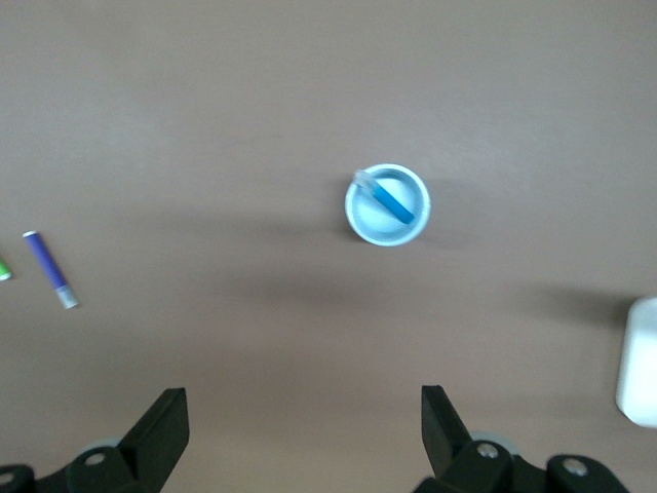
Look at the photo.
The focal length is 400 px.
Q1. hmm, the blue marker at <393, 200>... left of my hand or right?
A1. My answer: right.

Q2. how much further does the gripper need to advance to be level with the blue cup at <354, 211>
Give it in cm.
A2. 32.6 centimetres in the pointing direction.

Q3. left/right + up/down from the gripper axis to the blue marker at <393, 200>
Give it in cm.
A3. Go 9.0 centimetres right and 7.9 centimetres up.

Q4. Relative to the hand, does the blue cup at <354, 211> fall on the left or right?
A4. I'm going with right.

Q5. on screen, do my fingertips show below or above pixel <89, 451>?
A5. In the frame, the fingertips are above pixel <89, 451>.

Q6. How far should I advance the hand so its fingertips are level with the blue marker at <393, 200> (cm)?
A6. Roughly 32.9 centimetres.

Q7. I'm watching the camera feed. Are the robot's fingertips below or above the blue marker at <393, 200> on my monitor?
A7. The robot's fingertips appear below the blue marker at <393, 200> in the frame.

